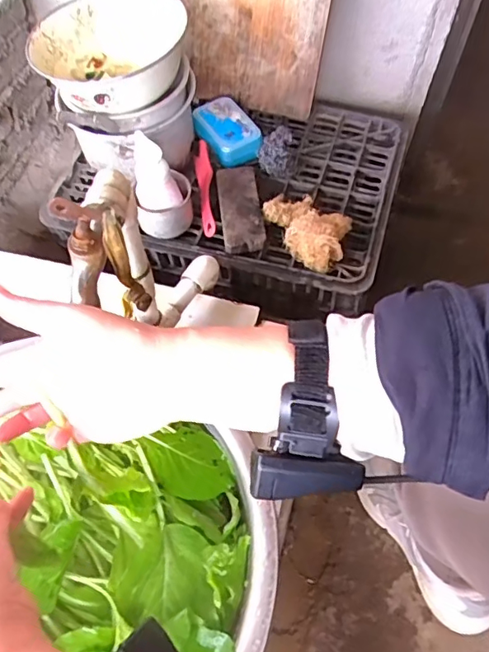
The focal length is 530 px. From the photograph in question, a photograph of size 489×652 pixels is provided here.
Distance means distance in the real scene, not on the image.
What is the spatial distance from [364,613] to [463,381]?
1.905ft

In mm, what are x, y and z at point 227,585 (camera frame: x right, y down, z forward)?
(-14, 206, 421)

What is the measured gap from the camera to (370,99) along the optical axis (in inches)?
38.74

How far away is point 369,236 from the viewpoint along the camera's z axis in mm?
746

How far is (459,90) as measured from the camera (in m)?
1.292

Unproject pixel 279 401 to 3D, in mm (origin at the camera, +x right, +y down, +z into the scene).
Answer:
(21, 46, 317)

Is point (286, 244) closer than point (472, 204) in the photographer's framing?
Yes

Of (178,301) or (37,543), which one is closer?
(37,543)

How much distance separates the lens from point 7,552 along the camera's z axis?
295 millimetres

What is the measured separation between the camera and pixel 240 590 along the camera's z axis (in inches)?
16.62

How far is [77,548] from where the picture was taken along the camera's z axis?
1.551 feet

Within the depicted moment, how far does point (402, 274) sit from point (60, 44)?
77.7 centimetres

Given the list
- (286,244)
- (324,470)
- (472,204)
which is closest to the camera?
(324,470)

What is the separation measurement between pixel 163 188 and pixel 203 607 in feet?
1.613

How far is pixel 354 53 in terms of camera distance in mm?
912

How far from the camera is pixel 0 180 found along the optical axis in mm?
1011

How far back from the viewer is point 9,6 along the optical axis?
2.924ft

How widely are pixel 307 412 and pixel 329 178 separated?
58.6cm

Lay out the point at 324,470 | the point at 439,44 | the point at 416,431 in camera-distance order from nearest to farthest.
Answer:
the point at 416,431 → the point at 324,470 → the point at 439,44

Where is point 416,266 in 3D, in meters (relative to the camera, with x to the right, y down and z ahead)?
(0.368, -0.128, 1.134)

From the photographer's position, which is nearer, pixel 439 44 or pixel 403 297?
pixel 403 297

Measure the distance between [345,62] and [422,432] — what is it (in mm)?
824

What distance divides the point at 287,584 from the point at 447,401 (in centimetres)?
58.9
